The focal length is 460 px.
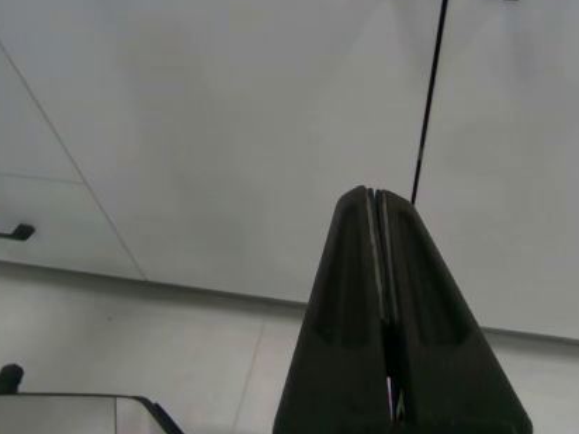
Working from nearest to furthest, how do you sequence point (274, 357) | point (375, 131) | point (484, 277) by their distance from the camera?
point (375, 131) → point (484, 277) → point (274, 357)

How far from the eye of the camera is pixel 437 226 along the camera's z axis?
537 mm

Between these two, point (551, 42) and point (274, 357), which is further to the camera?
point (274, 357)

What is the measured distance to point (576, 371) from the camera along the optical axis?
2.232 ft

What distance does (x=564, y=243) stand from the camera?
50.5 cm

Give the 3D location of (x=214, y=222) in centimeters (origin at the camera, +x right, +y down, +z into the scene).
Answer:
(-9.7, 0.7, 62.2)

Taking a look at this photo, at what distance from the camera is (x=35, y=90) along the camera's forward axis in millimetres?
496

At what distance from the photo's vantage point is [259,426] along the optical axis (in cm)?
71.3

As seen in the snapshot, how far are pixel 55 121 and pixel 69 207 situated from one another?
168 millimetres

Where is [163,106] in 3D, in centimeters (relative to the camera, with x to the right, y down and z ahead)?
(-12.4, -11.1, 47.5)

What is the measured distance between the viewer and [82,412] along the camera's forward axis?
50.9cm

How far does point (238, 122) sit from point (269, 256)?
24.7cm

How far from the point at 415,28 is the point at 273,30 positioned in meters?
0.115

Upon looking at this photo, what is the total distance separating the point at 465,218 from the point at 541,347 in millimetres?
353

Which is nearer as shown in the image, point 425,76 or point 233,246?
point 425,76

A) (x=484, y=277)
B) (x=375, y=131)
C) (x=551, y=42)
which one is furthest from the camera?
(x=484, y=277)

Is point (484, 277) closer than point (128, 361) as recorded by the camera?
Yes

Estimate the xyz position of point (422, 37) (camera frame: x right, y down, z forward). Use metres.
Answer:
(0.106, -0.144, 0.358)

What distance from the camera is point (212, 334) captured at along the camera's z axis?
0.814 metres

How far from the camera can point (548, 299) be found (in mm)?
601

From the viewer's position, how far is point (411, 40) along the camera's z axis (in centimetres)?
36.2

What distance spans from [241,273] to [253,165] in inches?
9.78

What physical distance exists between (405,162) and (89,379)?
630 mm
